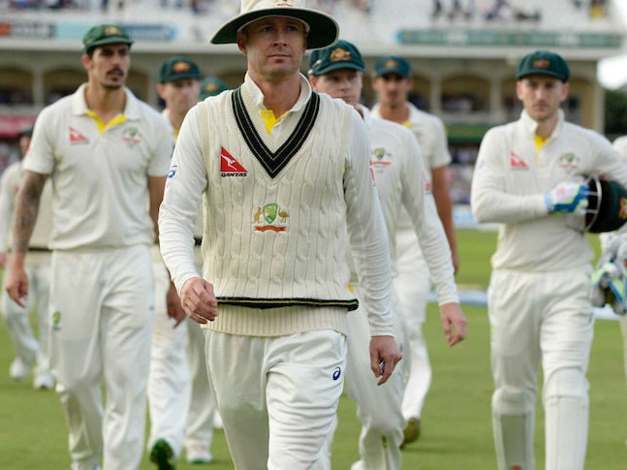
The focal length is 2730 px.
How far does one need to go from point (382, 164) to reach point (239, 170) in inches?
180

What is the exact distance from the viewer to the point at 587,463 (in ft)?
57.6

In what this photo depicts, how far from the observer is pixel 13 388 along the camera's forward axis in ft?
80.6

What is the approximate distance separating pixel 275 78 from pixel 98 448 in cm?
577

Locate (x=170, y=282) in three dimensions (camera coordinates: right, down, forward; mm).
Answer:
(-895, 296, 17024)

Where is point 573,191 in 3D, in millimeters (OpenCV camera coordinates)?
(1409, -237, 14786)

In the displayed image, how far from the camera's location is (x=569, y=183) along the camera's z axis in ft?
49.0

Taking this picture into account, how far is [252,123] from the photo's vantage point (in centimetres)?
1017

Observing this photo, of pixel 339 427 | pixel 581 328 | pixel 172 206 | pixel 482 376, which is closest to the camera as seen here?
pixel 172 206

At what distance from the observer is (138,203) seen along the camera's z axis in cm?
1589

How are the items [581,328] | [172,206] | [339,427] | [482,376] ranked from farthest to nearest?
[482,376] → [339,427] → [581,328] → [172,206]

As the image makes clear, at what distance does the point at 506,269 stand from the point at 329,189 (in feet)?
17.8

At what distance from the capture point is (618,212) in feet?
49.1

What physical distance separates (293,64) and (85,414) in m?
5.56

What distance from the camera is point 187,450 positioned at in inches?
716

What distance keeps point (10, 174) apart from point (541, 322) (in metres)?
12.3

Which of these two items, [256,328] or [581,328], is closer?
[256,328]

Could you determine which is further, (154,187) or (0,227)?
(0,227)

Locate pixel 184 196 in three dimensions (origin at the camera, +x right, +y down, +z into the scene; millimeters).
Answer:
(-477, -143, 10098)

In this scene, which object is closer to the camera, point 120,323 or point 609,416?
point 120,323

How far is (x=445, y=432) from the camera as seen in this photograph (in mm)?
20039

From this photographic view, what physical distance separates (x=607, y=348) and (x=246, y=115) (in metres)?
20.9

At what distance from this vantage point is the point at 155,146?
52.5 feet
